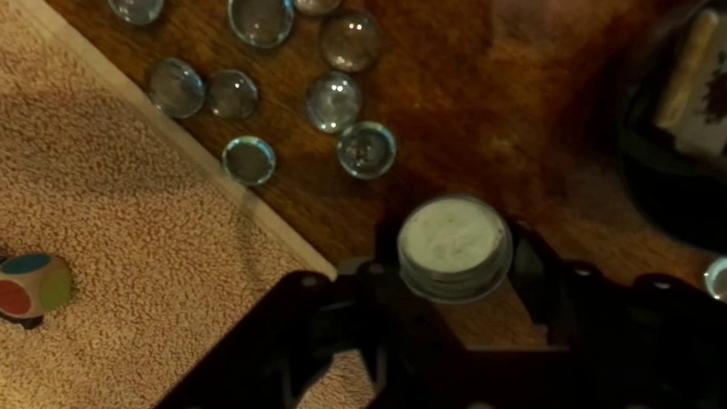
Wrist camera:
**In terms of distance from the camera, does the black bowl @ 674,206 exceed pixel 129,177? Answer yes or no.**
no

**Depth estimate for pixel 207,27, please. Measure in cm.**
15.0

**What's the camera's distance to pixel 26,312? Measure in cm.**
17.4

**Hey, which is nearer the camera, pixel 486,309 or pixel 533,157?**
pixel 533,157

**From this vantage point, how far off is pixel 145,244? Measure in cm.**
18.0

**At what distance from the camera does pixel 171,208 appear? Measure in cm.**
17.4

**How far does the black bowl @ 674,206 sit from pixel 533,157? Measure in cm.**
4.6

